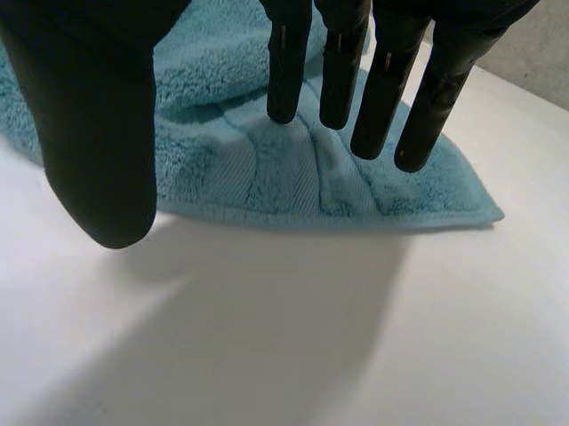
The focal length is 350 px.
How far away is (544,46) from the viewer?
1.710ft

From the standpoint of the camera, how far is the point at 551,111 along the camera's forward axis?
50.8cm

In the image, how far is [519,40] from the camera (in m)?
0.533

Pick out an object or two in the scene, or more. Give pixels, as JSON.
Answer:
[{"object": "towel", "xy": [294, 177]}]

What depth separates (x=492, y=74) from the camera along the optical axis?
56.9cm

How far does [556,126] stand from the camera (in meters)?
0.456

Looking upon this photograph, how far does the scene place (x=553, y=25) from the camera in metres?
0.506

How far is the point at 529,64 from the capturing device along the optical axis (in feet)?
1.772
